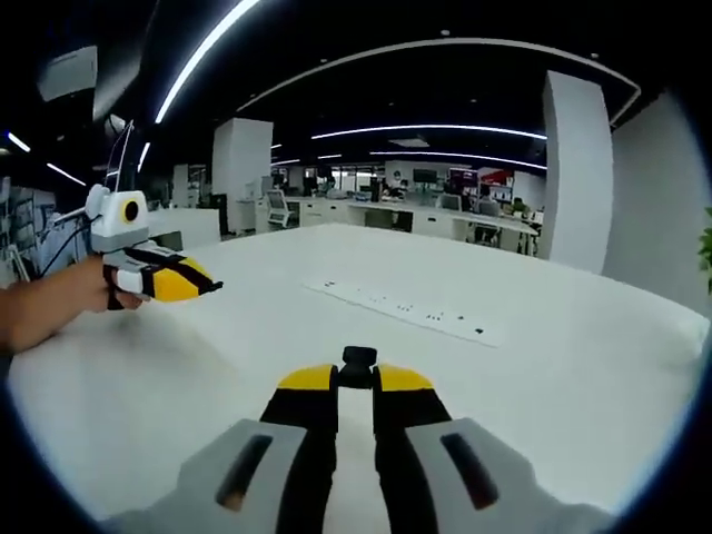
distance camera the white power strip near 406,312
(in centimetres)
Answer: 30.8 cm.
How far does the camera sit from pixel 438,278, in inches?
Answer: 17.4 in.
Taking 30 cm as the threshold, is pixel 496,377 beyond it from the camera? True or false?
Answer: False.
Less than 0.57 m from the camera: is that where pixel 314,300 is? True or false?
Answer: True.
